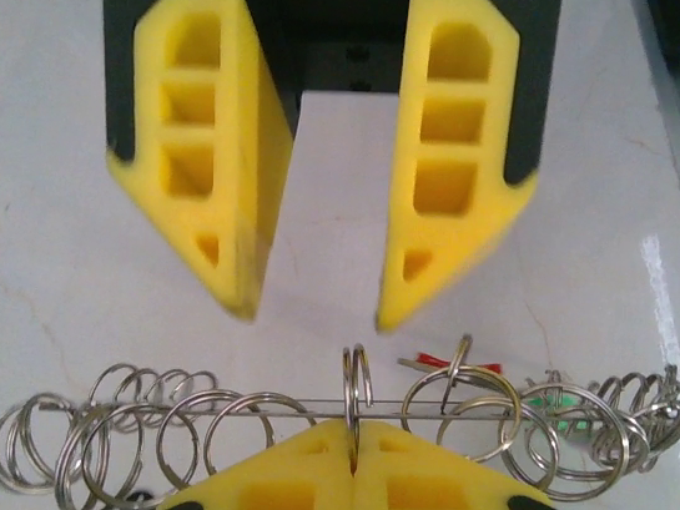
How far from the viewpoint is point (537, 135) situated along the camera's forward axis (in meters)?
0.084

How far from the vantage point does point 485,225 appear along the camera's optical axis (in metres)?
0.086

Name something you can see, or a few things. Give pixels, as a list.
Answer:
- keyring (260, 404)
- green key tag (572, 424)
- red key tag (494, 369)

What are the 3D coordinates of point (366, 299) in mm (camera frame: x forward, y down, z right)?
(281, 26, 15)

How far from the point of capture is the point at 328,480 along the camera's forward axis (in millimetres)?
69

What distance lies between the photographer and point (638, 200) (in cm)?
26.5

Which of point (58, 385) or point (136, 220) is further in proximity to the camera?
point (136, 220)

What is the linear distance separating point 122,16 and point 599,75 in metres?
0.304

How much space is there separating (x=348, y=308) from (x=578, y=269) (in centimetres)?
12.6

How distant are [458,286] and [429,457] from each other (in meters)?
0.203

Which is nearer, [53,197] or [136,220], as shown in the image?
[136,220]

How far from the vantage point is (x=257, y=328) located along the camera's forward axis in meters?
0.292

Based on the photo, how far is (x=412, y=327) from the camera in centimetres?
26.7

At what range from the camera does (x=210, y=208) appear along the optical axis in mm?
91

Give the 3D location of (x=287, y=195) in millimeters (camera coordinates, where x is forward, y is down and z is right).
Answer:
(329, -40, -35)

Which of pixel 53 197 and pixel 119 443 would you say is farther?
pixel 53 197

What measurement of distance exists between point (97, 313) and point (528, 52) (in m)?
0.321

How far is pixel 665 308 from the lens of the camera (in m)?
0.238
